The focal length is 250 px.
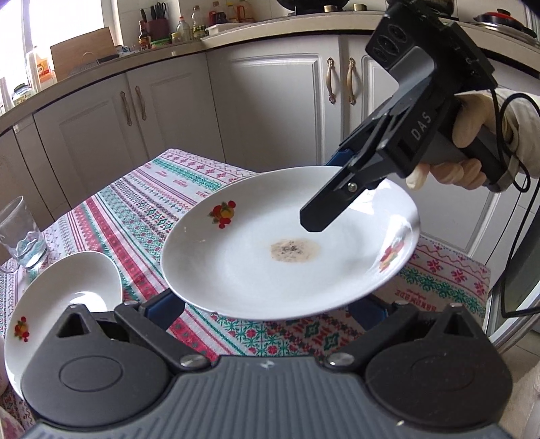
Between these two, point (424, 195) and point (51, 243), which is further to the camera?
point (424, 195)

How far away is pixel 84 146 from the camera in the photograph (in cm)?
69.8

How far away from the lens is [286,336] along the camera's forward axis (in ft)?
0.58

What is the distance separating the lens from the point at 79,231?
320 mm

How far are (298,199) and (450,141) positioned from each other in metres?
0.14

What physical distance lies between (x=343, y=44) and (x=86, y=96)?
33.62 inches

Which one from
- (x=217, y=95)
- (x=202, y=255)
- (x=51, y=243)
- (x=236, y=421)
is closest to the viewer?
(x=236, y=421)

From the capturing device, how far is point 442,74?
104 mm

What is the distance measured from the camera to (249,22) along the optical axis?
1.02 metres

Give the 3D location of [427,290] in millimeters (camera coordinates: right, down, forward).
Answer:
(141, 56, 184)

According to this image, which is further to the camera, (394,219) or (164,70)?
(164,70)

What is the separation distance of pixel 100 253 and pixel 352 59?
0.73 m

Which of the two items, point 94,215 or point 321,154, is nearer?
point 94,215

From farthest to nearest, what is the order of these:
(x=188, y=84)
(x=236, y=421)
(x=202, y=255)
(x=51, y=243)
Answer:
(x=188, y=84) → (x=51, y=243) → (x=202, y=255) → (x=236, y=421)

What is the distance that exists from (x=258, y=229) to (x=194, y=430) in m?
0.17

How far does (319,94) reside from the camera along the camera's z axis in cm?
69.1

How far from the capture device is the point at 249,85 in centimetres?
86.2

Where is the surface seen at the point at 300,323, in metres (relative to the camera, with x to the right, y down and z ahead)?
(0.026, 0.074, 0.184)

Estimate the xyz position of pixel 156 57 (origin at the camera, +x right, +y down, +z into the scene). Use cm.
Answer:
(-42.0, -64.0, 71.8)

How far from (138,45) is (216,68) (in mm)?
580

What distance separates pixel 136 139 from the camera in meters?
0.85

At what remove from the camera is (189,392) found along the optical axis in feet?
0.15

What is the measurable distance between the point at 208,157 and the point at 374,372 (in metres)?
1.21
